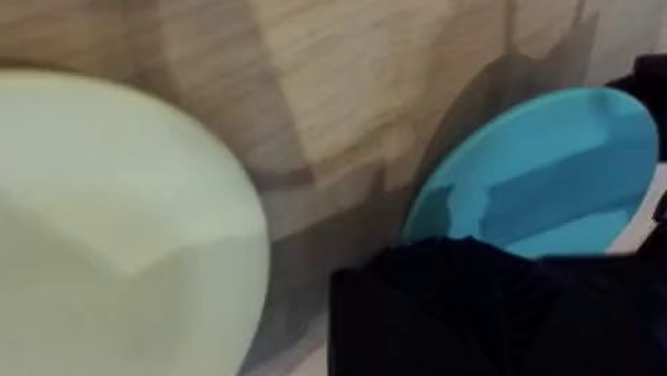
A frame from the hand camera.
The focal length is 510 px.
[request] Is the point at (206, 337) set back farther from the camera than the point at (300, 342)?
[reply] No
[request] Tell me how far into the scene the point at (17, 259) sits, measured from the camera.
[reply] 8.9 centimetres
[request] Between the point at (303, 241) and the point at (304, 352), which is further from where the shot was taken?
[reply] The point at (304, 352)
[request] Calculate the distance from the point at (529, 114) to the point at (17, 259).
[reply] 16.0 centimetres
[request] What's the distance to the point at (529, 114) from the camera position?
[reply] 18.2 centimetres
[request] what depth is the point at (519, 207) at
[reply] 20.5 centimetres
